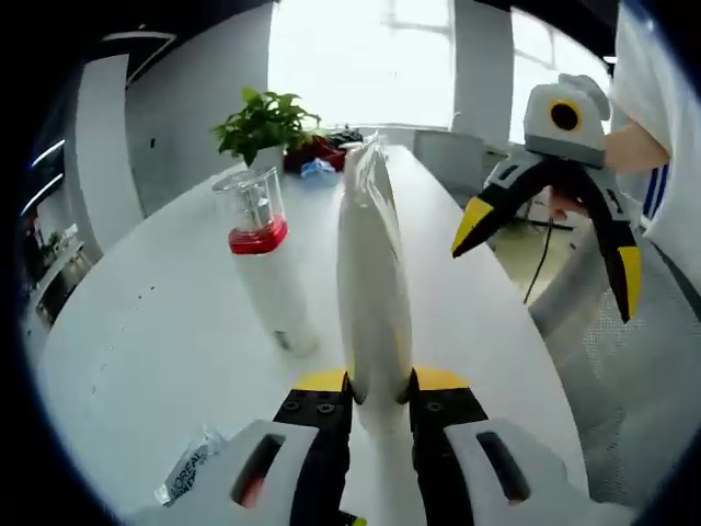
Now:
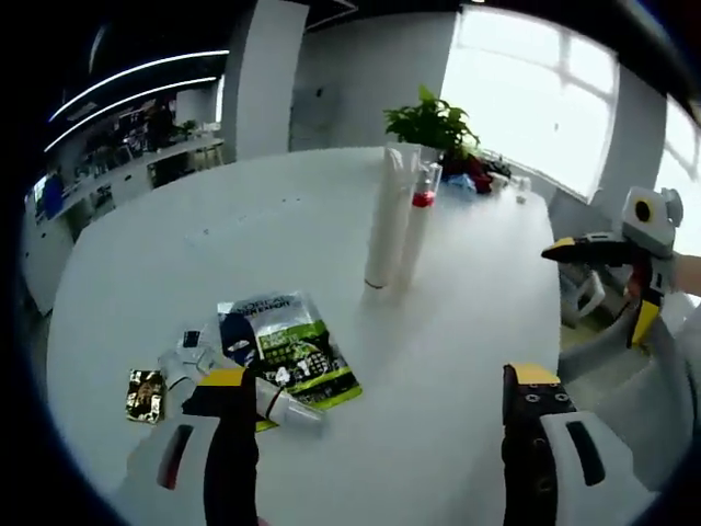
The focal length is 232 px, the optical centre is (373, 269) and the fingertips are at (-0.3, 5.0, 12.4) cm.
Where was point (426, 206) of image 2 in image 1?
[281, 241]
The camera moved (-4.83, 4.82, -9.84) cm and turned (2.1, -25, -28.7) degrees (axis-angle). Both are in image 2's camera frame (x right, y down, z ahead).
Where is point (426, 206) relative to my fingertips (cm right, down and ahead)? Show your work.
In image 1: (281, 241)
Lens distortion: small
With the camera's turn undone = (281, 241) rotated by (-2.1, 25, 28.7) degrees = (404, 237)
Shift in y = 237 - 206 = 31 px
Pixels from centre = 237 - 269 = -32 px
Depth = (focal length * move down - pixels from centre * move ahead) / shift = (232 * 4.82 - (-32) * (-9.84)) / 31 = (1118.24 - 314.88) / 31 = 803.36 / 31 = 25.9 cm
Right of the camera ~ 6.2 cm
Down from the camera ~ -7.4 cm
Offset = (right, down, depth) - fingertips = (6.2, -7.4, 25.9) - (-0.3, 5.0, 12.4) = (6.5, -12.4, 13.5) cm
Would the fingertips close on that exact spot? no
